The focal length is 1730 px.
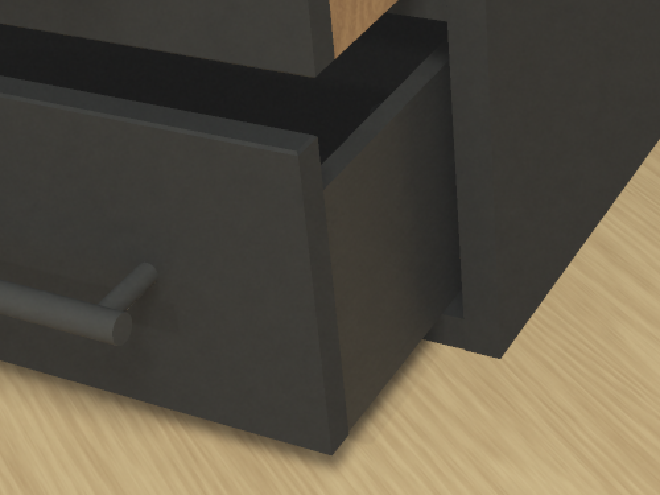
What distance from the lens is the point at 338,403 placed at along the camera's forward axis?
0.57 meters

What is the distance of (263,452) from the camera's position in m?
0.60

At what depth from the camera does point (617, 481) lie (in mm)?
573

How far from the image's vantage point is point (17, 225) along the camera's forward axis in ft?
1.93

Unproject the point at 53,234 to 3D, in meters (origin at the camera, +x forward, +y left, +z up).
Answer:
(0.580, 0.093, 0.004)

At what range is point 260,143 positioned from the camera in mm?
515

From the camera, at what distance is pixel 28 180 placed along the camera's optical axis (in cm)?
57.2

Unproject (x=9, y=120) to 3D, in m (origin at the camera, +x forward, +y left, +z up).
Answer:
(0.561, 0.104, 0.041)

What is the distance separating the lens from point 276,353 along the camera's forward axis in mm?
558

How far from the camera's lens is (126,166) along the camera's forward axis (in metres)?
0.55

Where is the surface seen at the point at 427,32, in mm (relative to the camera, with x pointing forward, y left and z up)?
(823, -46, 102)

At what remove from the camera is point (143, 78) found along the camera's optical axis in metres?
0.78
